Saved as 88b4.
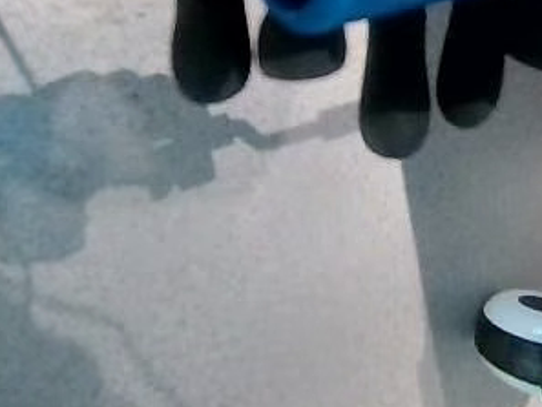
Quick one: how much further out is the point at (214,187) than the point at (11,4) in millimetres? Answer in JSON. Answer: {"estimate_mm": 56}
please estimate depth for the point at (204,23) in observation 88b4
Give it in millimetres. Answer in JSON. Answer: {"estimate_mm": 110}
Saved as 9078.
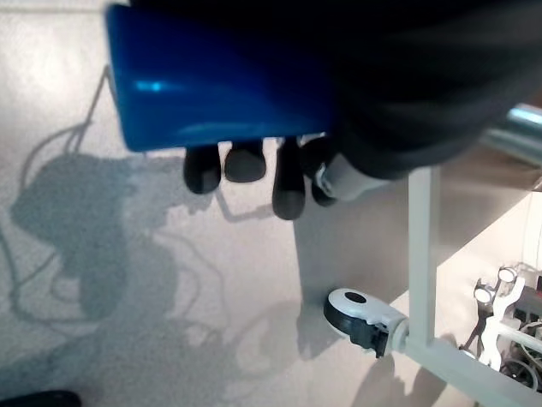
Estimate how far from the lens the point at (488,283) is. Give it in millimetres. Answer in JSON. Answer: {"estimate_mm": 986}
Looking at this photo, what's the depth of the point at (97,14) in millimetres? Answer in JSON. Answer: {"estimate_mm": 316}
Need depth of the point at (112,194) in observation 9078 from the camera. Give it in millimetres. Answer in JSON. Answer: {"estimate_mm": 332}
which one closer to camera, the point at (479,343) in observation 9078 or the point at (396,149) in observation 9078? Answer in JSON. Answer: {"estimate": "point at (396,149) in observation 9078"}
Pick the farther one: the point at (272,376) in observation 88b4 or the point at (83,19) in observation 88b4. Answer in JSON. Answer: {"estimate": "point at (272,376) in observation 88b4"}
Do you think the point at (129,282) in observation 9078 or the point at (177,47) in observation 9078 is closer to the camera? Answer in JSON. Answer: {"estimate": "point at (177,47) in observation 9078"}
